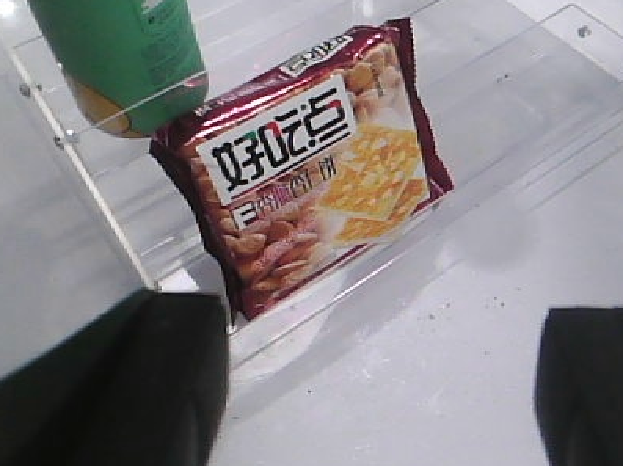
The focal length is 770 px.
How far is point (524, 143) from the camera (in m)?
0.508
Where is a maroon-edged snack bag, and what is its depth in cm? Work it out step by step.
Pixel: (303, 168)
Edge pixels: (199, 226), (420, 107)
Size in the image = sqrt((420 - 199)^2 + (226 - 107)^2) = 251 px
Real size ≈ 13.3 cm
Depth = focal length * real size / size in the image = 770 * 13.3 / 251 = 40.8 cm
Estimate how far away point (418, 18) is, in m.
0.592
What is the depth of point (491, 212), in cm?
47.4
